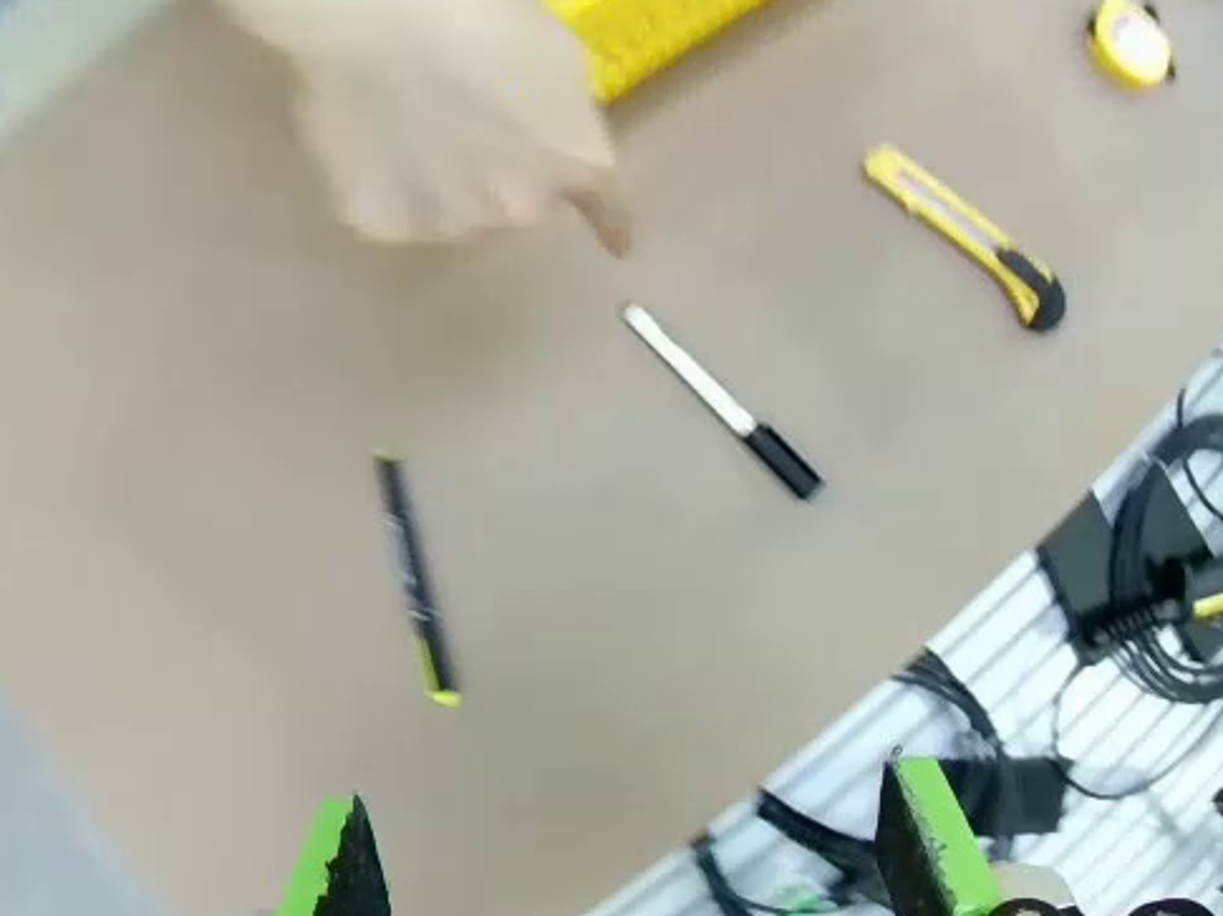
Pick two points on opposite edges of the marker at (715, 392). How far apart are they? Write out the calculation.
Physical span: about 13.6 cm
Edges: (628, 305), (813, 491)
Apparent span = sqrt((813 - 628)^2 + (491 - 305)^2) = 262 px
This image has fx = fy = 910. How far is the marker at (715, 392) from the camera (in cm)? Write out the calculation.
Distance from the camera = focal length * physical span / apparent span = 910 * 13.6 / 262 = 47.2 cm
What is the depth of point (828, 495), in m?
0.471
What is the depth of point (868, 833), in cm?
61.4
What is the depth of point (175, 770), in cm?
46.4
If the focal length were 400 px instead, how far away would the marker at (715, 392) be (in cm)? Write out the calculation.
Distance from the camera = focal length * physical span / apparent span = 400 * 13.6 / 262 = 20.8 cm
